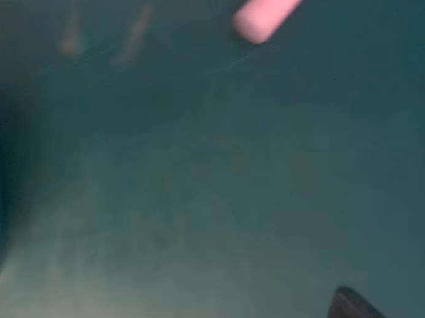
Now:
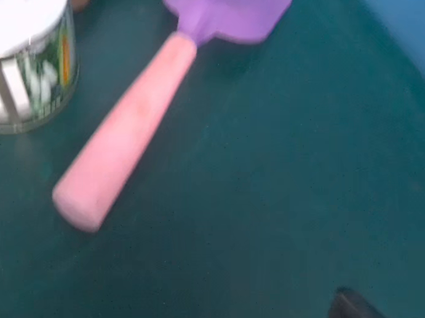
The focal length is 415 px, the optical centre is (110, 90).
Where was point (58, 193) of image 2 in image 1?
[240, 16]
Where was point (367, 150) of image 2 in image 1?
out of view
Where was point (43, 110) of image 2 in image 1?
out of view
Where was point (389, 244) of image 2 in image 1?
out of view
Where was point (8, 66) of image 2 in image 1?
out of view
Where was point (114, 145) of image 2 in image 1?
out of view
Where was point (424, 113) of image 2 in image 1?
out of view
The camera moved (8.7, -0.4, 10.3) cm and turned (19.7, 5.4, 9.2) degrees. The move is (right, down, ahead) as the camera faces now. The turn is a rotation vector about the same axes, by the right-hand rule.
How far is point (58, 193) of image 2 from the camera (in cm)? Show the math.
In image 1: (240, 16)
Lens distortion: small, but non-square pixels can throw off triangulation
Estimated depth: about 19.2 cm
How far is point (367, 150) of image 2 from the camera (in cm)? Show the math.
In image 1: out of view, so can't triangulate
Estimated depth: about 23.1 cm
